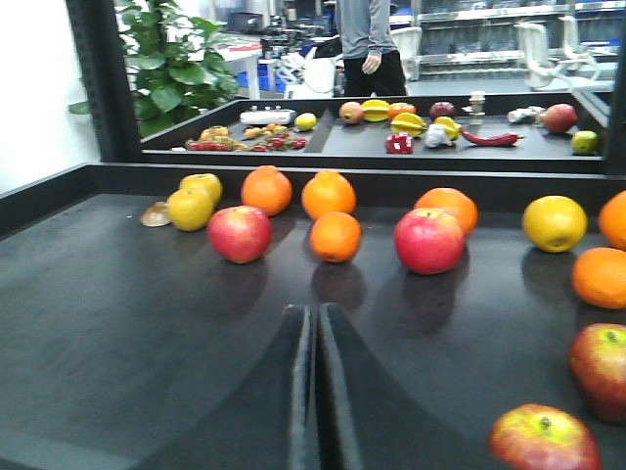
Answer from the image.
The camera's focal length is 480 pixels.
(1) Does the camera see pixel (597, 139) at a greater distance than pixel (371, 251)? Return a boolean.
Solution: True
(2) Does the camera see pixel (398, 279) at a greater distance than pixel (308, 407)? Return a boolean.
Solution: True
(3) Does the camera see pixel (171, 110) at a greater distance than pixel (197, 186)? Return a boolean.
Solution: True
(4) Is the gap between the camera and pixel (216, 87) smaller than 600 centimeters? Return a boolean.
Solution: True
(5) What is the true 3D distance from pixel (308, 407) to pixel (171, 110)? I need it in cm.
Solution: 250.6
